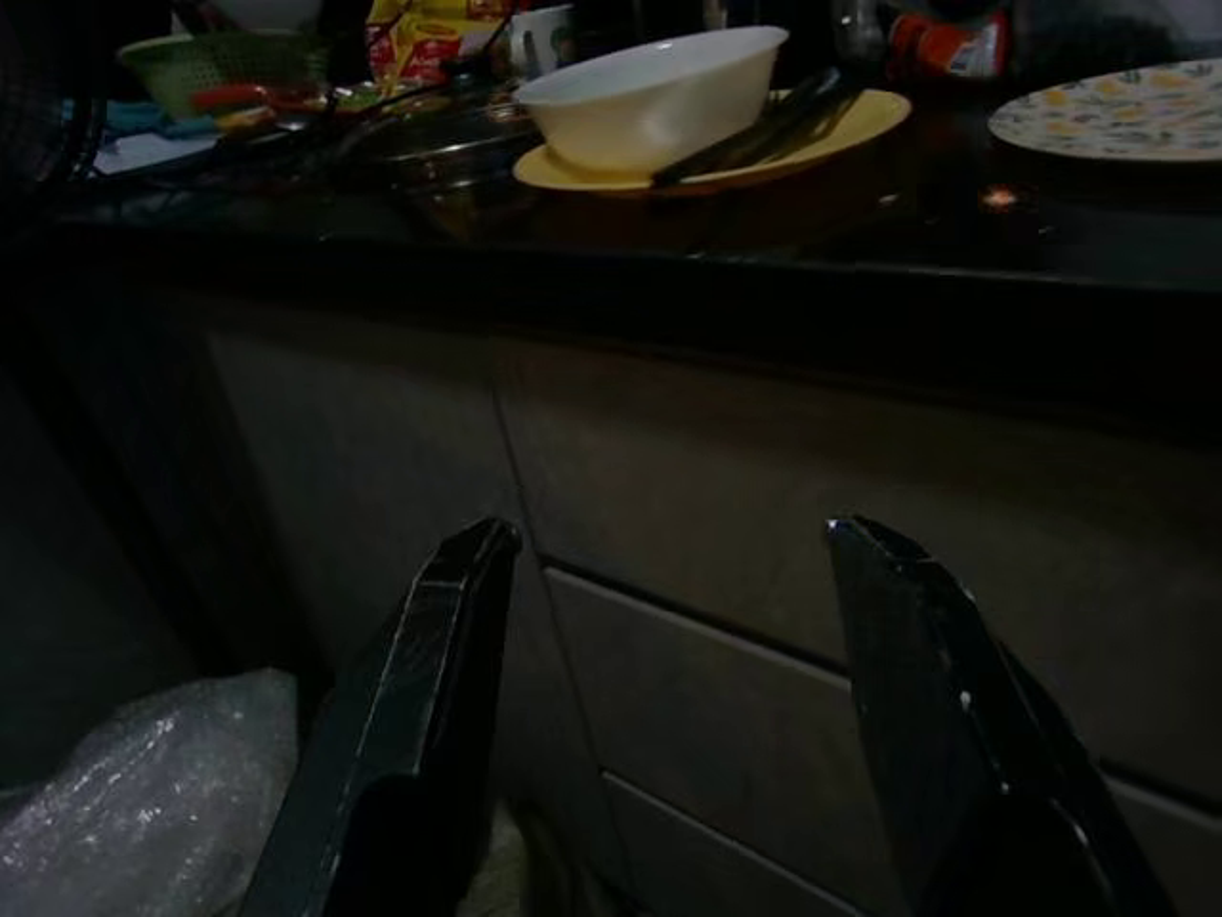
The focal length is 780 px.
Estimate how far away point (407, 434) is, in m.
0.56
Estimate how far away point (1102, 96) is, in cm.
39.5
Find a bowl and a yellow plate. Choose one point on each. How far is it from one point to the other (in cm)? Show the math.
Bowl: pixel (634, 109), depth ~ 38.4 cm
Yellow plate: pixel (875, 113), depth ~ 41.4 cm
Offset across the image ~ 13.0 cm
Depth offset = 41.4 - 38.4 = 3.0 cm
Straight-line distance = sqrt(offset across the image**2 + depth offset**2) = sqrt(13.0**2 + 3.0**2) = 13.3 cm
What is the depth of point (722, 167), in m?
0.37
